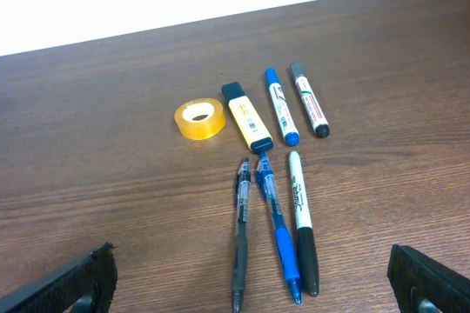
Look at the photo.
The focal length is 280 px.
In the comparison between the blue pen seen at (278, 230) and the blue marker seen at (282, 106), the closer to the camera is the blue pen.
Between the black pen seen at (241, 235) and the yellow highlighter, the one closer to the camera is the black pen.
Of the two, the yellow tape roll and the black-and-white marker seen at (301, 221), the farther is the yellow tape roll.
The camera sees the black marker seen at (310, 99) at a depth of 326 mm.
